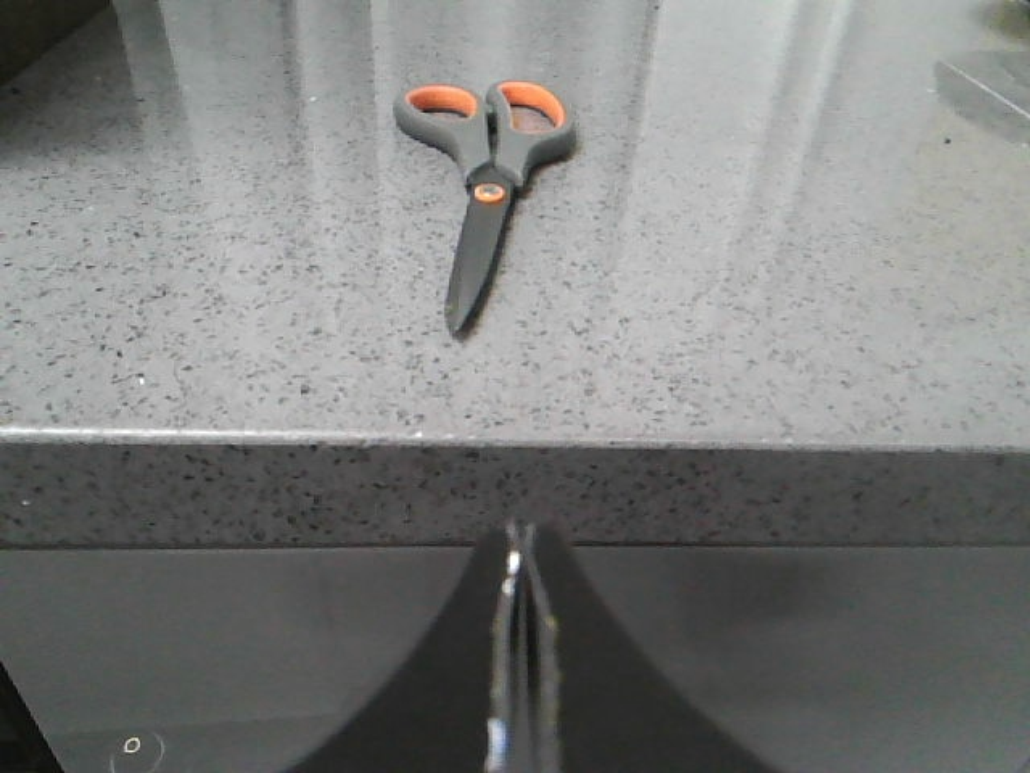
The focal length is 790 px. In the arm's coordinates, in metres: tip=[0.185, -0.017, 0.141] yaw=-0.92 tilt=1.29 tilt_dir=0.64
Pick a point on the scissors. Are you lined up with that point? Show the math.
Scissors: at (488, 137)
Spot straight below the gripper: (518, 721)
Offset right in the image ≈ -0.009 m
Offset up in the image ≈ 0.244 m
Image right, in the arm's axes = (cos(yaw), sin(yaw)) = (cos(-0.92), sin(-0.92)) = (0.606, -0.796)
Image up, in the arm's axes = (-sin(yaw), cos(yaw)) = (0.796, 0.606)
Move = offset right · image right + offset up · image up = -0.009 · (0.606, -0.796) + 0.244 · (0.796, 0.606) = (0.189, 0.155) m
Target = tip + move = (0.185, -0.017) + (0.189, 0.155) = (0.374, 0.138) m
Length of the move = √(0.189² + 0.155²) = 0.244 m
Lined up (within 0.02 m)? 0.244 ≥ 0.02, so no
